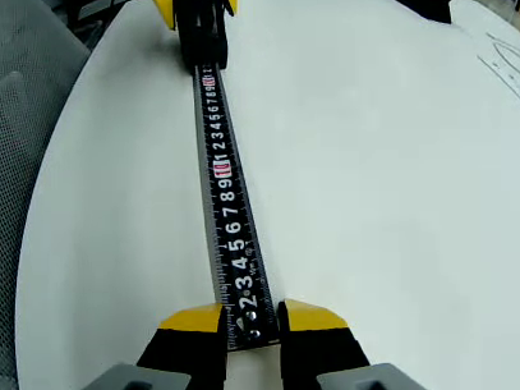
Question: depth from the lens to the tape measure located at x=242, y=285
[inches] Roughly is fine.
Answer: 5

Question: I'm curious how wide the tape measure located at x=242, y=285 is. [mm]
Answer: 25

